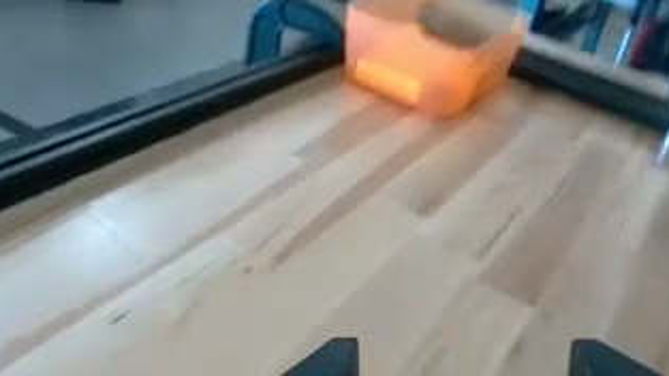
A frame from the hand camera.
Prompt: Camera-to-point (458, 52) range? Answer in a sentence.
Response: The estimated depth of point (458, 52) from the camera is 22.8 inches.

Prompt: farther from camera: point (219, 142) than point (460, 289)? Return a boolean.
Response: true

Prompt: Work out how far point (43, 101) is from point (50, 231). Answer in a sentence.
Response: The 3D distance between point (43, 101) and point (50, 231) comes to 86.7 inches.

